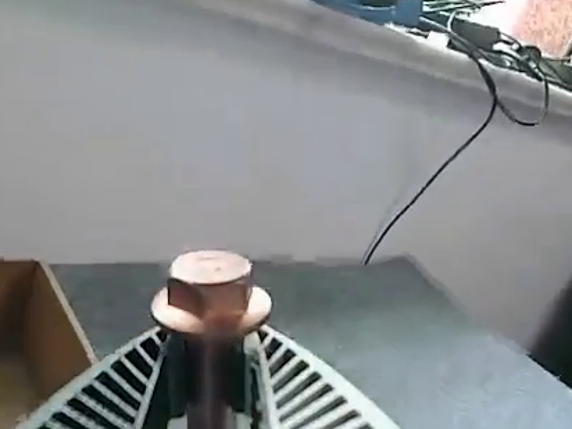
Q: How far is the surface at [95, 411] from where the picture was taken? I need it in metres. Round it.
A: 0.09 m
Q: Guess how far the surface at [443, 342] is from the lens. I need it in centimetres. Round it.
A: 67 cm
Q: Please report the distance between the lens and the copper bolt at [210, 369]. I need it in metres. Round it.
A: 0.11 m
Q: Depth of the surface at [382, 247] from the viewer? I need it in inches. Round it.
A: 30 in
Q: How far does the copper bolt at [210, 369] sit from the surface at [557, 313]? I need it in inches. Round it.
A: 46 in
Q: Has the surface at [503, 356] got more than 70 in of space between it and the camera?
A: No
